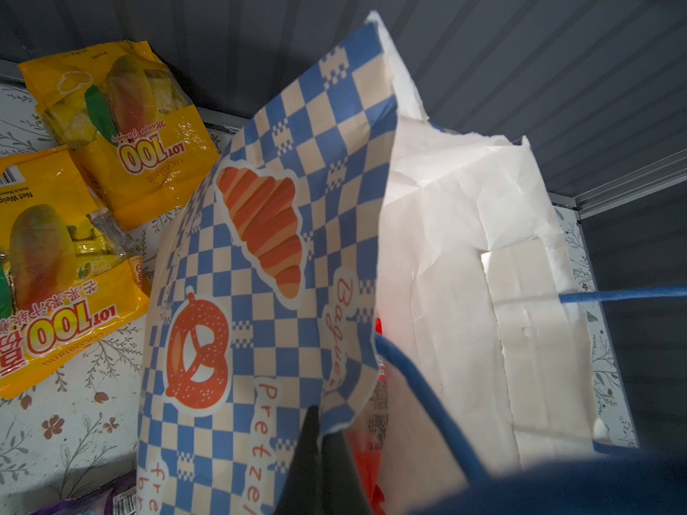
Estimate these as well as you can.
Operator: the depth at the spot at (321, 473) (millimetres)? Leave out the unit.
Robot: 67
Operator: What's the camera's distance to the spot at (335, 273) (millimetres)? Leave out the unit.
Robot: 92
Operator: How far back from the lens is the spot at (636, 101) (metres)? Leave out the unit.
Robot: 0.439
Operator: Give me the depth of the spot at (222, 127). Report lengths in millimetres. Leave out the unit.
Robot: 385
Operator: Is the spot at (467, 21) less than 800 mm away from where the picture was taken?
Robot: Yes.
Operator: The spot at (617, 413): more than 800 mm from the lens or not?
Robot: No.
